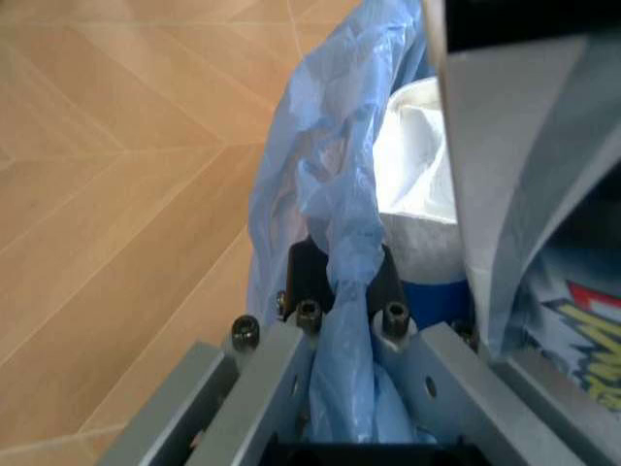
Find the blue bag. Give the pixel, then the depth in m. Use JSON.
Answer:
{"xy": [335, 223], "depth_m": 0.115}

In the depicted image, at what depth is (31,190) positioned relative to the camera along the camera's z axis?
0.559m

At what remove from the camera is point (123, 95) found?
2.304 ft

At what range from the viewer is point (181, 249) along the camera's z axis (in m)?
0.530

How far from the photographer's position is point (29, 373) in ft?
1.387

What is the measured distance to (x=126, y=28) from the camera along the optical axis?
0.828 metres

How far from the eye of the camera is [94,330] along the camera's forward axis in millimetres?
455

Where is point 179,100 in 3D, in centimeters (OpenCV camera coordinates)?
(-29.0, -22.9, 71.1)

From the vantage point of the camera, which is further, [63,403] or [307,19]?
[307,19]

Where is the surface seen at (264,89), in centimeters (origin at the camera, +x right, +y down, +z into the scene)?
(-10.4, -26.3, 75.8)

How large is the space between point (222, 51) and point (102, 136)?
1.113 ft

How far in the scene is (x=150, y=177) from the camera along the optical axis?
59.8 cm

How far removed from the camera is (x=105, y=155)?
614mm

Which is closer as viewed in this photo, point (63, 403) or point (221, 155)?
point (63, 403)

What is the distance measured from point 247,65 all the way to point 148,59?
24.2 cm

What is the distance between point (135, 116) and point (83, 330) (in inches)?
14.65

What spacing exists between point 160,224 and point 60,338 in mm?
188
